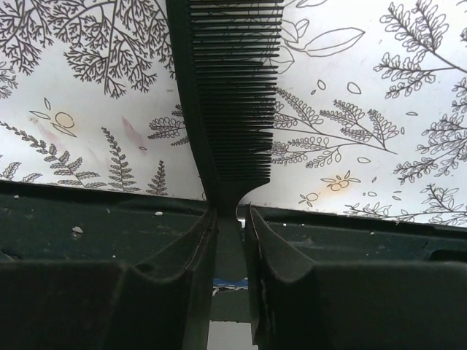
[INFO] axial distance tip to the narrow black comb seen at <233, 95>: 0.6 inches.
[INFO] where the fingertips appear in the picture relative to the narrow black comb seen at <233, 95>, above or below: Below.
